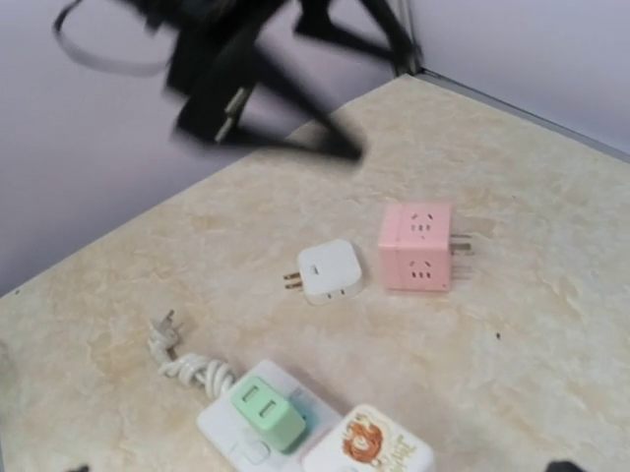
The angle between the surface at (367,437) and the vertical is 89 degrees.
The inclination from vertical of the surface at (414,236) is 88 degrees.
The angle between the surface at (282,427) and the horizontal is 85 degrees.
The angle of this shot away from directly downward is 50 degrees.
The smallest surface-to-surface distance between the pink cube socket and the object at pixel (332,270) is 2 centimeters.
